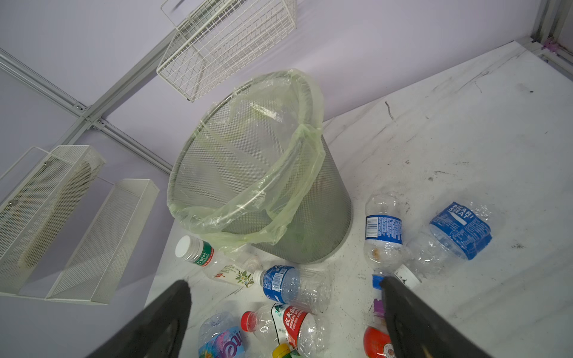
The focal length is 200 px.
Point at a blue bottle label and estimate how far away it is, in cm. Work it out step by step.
Position in the image: (456, 220)
Edge pixels: (452, 239), (475, 215)
Apparent size = √((475 − 452)² + (239 − 215)²) = 33 px
Real size ≈ 4.6 cm
Depth = focal length × real size / apparent size = 200 × 4.6 / 33 = 27.9 cm
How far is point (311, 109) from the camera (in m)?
0.241
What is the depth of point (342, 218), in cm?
38.3
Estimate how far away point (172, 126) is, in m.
0.713
